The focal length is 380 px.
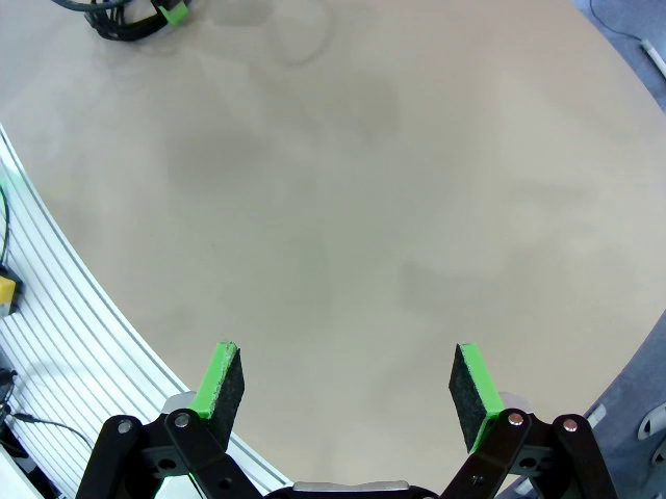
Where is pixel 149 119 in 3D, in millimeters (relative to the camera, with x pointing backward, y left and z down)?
(-335, 185, -140)

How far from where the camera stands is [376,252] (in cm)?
32.8

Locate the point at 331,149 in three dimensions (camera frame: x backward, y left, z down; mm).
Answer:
(-326, 2, -96)

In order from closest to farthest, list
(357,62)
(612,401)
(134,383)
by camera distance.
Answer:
(357,62) < (134,383) < (612,401)

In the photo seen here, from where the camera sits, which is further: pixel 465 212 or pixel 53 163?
pixel 53 163

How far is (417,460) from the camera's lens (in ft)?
1.099

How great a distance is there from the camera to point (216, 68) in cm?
32.9

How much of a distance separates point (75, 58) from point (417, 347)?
1.652ft

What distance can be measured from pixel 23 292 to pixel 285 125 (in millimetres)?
572

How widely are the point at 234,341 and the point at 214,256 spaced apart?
0.265ft

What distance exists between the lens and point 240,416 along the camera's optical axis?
343 mm

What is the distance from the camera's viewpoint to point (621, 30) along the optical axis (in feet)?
3.565

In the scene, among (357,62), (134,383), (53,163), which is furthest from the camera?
(134,383)

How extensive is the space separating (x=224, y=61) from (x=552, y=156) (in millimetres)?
330

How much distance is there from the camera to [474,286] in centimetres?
32.5

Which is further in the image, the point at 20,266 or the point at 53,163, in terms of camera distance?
the point at 20,266

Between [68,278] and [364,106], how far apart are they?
1.685 feet

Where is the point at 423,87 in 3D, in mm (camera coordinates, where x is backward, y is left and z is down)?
(-319, -82, -156)

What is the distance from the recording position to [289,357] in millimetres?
337

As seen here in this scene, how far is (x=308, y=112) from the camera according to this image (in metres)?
0.326

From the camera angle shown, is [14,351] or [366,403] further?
[14,351]

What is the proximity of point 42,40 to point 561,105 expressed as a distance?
0.639m

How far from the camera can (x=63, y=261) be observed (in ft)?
1.650
